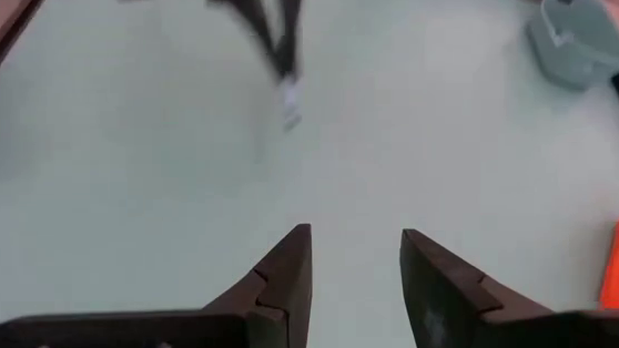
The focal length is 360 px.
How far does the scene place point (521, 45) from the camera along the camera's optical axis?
1.692 feet

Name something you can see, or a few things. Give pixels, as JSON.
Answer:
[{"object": "crayon", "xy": [288, 99]}]

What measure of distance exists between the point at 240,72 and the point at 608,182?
44.9 cm

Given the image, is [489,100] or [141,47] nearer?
[141,47]

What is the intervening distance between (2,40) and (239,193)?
239 millimetres

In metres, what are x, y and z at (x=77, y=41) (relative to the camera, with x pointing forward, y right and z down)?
(0.331, -0.207, -0.118)

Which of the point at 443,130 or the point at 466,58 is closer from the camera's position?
the point at 443,130

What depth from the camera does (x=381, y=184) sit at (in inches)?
13.07

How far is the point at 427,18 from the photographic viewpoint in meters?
0.487

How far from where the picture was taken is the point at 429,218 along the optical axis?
1.067ft

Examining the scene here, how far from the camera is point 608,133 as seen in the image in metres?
0.466

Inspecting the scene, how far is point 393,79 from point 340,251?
22.2cm

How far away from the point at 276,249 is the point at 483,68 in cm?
47.4

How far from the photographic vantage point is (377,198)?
0.323 m

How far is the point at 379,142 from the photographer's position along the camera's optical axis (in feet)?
1.174

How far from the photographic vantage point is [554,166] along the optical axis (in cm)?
40.5

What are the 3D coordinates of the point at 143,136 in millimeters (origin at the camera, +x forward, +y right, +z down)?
(299, -135, -30)

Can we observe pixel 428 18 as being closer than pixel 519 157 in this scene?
No
